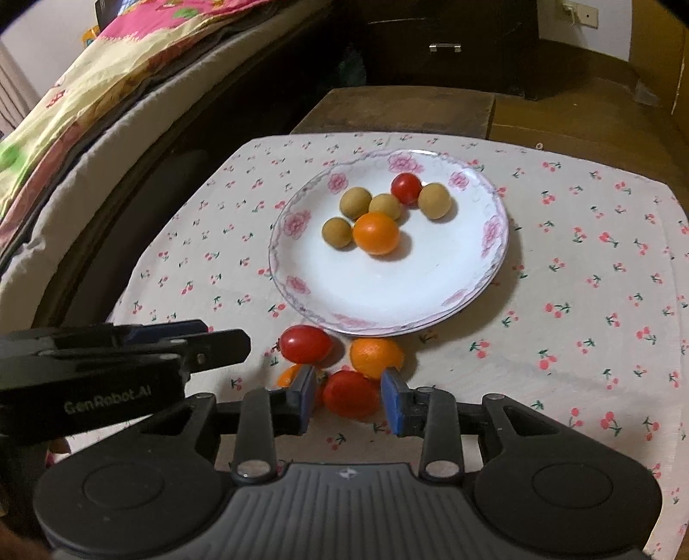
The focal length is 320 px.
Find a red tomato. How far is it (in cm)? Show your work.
Location: (405, 187)
Opposite edges: (395, 177), (418, 198)
Size in the image = √((418 - 395)² + (198 - 177)²) = 31 px
True size ≈ 2.6 cm
Distance = focal length × true size / size in the image = 320 × 2.6 / 31 = 26.8 cm
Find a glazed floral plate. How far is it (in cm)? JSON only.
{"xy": [446, 261], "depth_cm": 23.3}
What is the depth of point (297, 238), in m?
0.270
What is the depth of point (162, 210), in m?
0.392
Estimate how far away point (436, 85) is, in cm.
82.0
